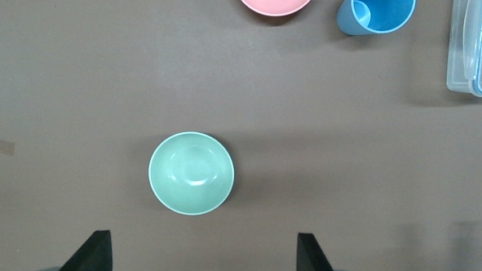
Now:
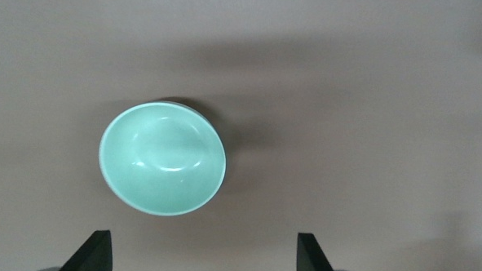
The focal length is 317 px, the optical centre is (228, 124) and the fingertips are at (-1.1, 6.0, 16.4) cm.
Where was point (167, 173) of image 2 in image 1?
[191, 185]
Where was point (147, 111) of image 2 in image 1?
[183, 139]
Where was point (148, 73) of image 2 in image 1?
[185, 115]
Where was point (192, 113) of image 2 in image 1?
[214, 140]
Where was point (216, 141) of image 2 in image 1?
[229, 163]
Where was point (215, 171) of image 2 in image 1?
[226, 184]
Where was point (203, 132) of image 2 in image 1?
[220, 157]
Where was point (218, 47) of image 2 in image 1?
[231, 100]
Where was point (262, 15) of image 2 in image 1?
[258, 80]
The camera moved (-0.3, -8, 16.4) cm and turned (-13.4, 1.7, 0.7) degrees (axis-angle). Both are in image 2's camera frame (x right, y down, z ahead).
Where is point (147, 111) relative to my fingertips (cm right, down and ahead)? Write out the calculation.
Match in image 1: (183, 139)
Lens distortion: small
Without the rotation = (183, 139) rotated by (13.4, -1.7, -0.7) degrees = (172, 65)
Disparity in y = 65 − 111 = -46 px
Pixels from centre = 65 − 124 = -59 px
Depth = (focal length × move down − pixels from centre × move ahead) / disparity = (317 × (-8) − (-59) × 16.4) / (-46) = (-2536 − (-967.6)) / (-46) = -1568.4 / (-46) = 34.1 cm
Right of the camera = (x − centre x) × depth / focal length = (147 − 228) × 34.1 / 317 = -8.7 cm
Down from the camera = (y − centre y) × depth / focal length = (111 − 124) × 34.1 / 317 = -1.4 cm
From the fingertips = (right, down, depth) − fingertips = (-8.7, -1.4, 34.1) − (-1.1, 6.0, 16.4) = (-7.6, -7.4, 17.7) cm
Is that point where the fingertips would close? no
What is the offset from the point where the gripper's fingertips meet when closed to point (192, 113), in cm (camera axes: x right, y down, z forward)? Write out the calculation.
Match in image 1: (214, 140)
Lens distortion: small
Without the rotation = (214, 140) rotated by (13.4, -1.7, -0.7) degrees = (204, 65)
Disparity in y = 65 − 113 = -48 px
Pixels from centre = 65 − 124 = -59 px
Depth = (focal length × move down − pixels from centre × move ahead) / disparity = (317 × (-8) − (-59) × 16.4) / (-48) = (-2536 − (-967.6)) / (-48) = -1568.4 / (-48) = 32.7 cm
Right of the camera = (x − centre x) × depth / focal length = (192 − 228) × 32.7 / 317 = -3.7 cm
Down from the camera = (y − centre y) × depth / focal length = (113 − 124) × 32.7 / 317 = -1.1 cm
From the fingertips = (right, down, depth) − fingertips = (-3.7, -1.1, 32.7) − (-1.1, 6.0, 16.4) = (-2.6, -7.1, 16.3) cm
Is that point where the fingertips would close? no
